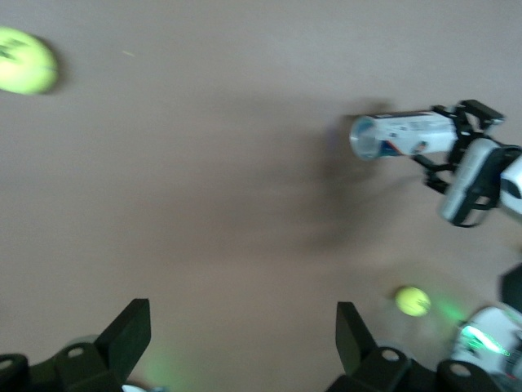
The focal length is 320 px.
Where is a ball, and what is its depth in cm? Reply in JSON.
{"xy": [28, 63], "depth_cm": 34.5}
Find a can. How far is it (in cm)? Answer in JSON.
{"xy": [410, 132], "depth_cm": 46.4}
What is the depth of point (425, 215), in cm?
71.9
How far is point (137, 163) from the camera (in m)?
0.472
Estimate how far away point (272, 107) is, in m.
0.507
